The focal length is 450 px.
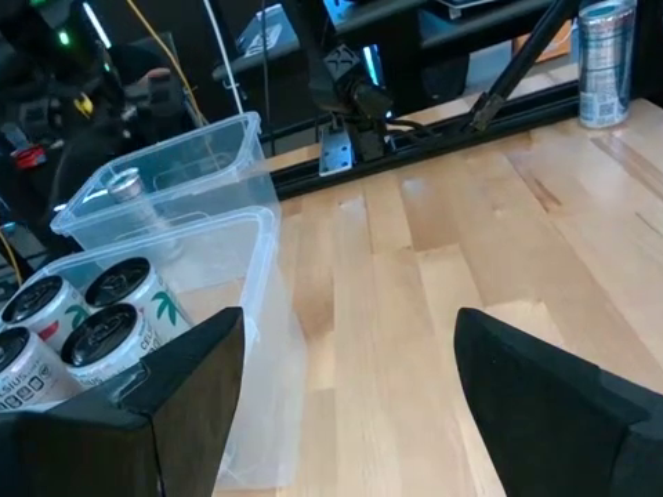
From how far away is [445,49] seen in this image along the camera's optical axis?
93.9 cm

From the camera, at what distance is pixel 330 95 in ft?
1.942

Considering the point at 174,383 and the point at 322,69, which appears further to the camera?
the point at 322,69

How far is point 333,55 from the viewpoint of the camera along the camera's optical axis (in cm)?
57.6

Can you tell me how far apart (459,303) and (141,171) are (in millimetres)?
472

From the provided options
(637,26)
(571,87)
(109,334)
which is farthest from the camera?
(571,87)

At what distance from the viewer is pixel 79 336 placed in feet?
0.866

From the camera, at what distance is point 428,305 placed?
1.420ft

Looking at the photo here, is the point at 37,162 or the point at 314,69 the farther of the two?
the point at 37,162

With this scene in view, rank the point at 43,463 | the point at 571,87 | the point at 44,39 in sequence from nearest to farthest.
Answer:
the point at 43,463 < the point at 44,39 < the point at 571,87

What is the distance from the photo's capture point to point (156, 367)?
0.072 metres

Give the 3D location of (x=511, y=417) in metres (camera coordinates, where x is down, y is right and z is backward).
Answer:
(0.030, 0.032, -0.082)

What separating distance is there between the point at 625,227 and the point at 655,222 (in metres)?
0.024

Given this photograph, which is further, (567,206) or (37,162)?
(37,162)

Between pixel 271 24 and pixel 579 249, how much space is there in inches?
37.52

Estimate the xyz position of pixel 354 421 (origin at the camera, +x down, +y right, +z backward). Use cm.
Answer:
(13.8, 1.8, -35.7)

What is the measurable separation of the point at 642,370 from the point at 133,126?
523 mm

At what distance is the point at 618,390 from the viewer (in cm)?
6.8

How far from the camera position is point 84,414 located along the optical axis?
0.056 metres

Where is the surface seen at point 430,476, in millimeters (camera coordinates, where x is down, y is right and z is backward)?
(156, 67, -309)

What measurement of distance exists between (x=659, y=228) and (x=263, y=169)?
0.411 meters

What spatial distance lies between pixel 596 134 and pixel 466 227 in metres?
0.223

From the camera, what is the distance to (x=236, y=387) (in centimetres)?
9.8
